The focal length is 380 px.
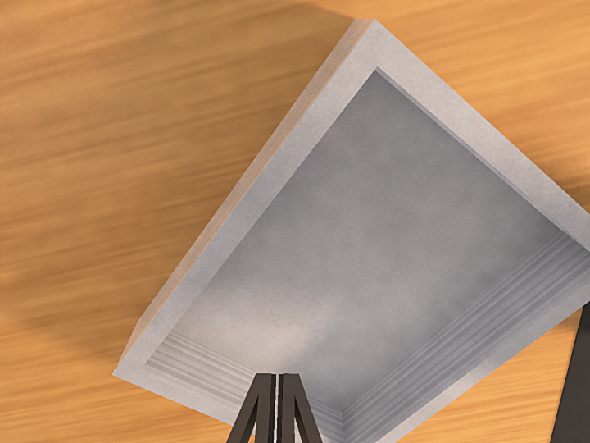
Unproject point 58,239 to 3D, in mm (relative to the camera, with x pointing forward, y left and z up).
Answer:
(149, 92, -7)

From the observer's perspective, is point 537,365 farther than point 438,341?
Yes

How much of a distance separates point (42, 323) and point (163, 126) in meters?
0.11

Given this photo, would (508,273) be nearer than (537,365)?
Yes

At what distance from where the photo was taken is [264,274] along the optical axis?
0.16 m

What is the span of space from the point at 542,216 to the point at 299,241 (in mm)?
94

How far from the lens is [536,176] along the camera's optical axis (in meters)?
0.11

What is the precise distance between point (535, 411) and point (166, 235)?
8.35 inches

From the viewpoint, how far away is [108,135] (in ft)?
0.43

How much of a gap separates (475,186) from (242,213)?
0.09 m

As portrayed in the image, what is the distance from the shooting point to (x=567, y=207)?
0.378 feet

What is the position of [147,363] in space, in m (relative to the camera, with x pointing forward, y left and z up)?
(0.148, 0.057, -0.055)

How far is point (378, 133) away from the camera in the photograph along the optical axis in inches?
5.10

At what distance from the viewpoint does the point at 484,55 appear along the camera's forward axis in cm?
12.2

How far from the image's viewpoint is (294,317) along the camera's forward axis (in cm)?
16.7

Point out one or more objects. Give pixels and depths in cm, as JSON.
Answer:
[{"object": "tray", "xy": [367, 257], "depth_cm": 15.3}]

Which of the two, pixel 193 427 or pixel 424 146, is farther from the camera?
pixel 193 427

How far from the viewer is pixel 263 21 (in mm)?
116
